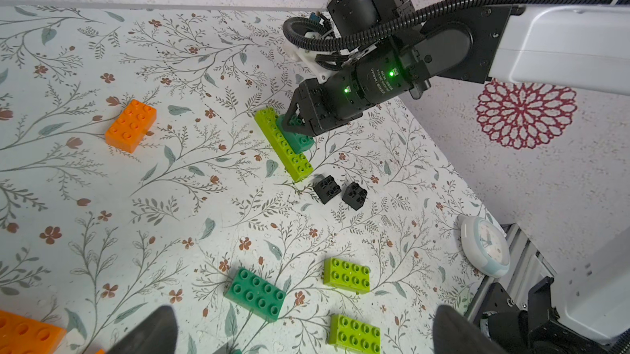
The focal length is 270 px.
(1) Which vertical adjustment, up or down in the camera picture, aims the jaws straight at the orange brick near [4, 338]?
Solution: Down
(2) Given the gripper's current pointing direction, how far ahead of the fingertips is the loose dark green brick near [254, 294]?
Solution: Roughly 15.0 centimeters
(3) What depth would a depth sensor at the camera report for the orange brick near [4, 338]?
Solution: Roughly 21.4 centimeters
(4) My fingers vs the orange brick near [4, 338]: how far apart, left to right?
Solution: Left: 24.3 centimeters
(5) how far sideways is the loose dark green brick near [254, 294] from the tool tip
Solution: Left: 6.2 centimeters
